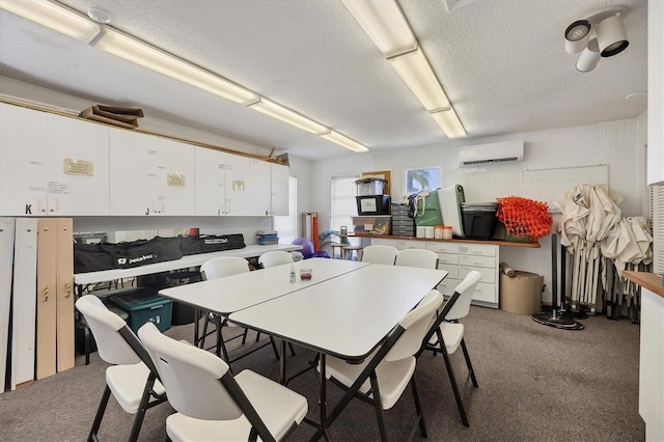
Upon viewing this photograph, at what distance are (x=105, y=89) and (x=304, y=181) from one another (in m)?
4.04

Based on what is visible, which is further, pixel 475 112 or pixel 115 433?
pixel 475 112

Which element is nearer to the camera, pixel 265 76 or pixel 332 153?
pixel 265 76

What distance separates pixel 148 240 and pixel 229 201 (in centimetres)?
123

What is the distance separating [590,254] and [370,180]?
3465 millimetres

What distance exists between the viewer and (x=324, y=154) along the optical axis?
19.9 ft

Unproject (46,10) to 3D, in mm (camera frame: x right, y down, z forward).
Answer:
(-1846, -1357, 1752)

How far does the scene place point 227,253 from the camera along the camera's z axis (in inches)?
167

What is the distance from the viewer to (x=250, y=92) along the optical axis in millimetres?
2957

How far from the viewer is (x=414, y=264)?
10.9ft

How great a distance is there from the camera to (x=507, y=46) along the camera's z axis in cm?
217

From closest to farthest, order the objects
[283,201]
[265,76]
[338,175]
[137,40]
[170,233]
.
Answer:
[137,40] < [265,76] < [170,233] < [283,201] < [338,175]

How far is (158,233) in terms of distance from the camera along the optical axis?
3.80m

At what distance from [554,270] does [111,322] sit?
4.62 meters

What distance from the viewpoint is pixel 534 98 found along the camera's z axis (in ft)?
10.2

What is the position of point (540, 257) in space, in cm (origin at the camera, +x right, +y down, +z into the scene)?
(328, 58, 428)

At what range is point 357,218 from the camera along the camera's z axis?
18.2 feet

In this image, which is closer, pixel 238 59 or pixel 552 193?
pixel 238 59

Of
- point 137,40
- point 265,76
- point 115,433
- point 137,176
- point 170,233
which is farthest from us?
point 170,233

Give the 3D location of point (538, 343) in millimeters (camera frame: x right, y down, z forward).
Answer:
(2223, 1321, 2914)

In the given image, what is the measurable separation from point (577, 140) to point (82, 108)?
6.66m

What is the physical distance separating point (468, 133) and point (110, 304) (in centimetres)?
560

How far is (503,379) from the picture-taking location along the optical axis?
7.48 feet
